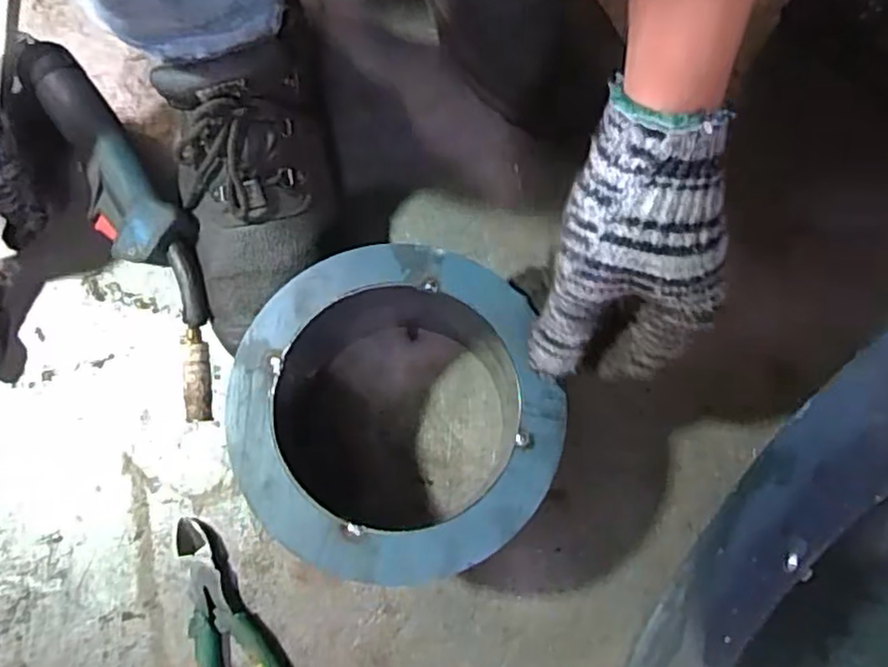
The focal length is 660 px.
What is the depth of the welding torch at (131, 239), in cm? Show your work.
Edge pixels: (28, 44), (211, 412)
True size ≈ 27.2 cm
Size in the image = √((211 - 28)² + (412 - 44)²) = 411 px
Depth = focal length × true size / size in the image = 660 × 27.2 / 411 = 43.7 cm
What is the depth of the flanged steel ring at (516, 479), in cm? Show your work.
Edge pixels: (225, 415), (567, 415)
True size ≈ 21.4 cm
Size in the image = 567 - 225 = 342 px
Depth = focal length × true size / size in the image = 660 × 21.4 / 342 = 41.3 cm
